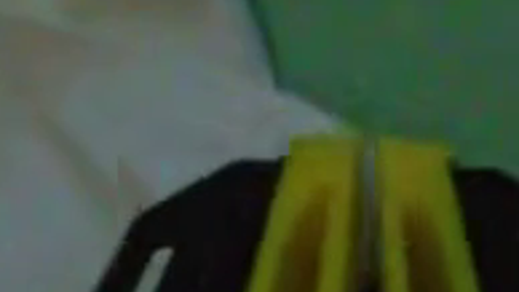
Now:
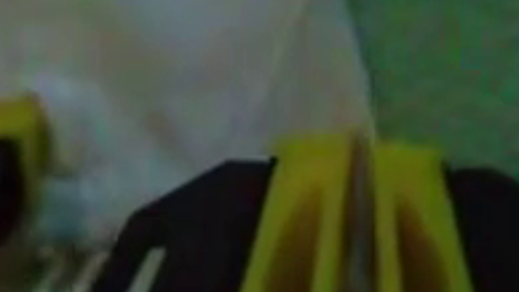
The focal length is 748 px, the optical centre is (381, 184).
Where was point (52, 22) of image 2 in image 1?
out of view
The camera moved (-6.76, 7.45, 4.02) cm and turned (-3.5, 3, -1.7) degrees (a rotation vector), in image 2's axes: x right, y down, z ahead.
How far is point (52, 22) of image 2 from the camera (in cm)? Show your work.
In image 1: out of view, so can't triangulate
Estimated depth: about 26.8 cm
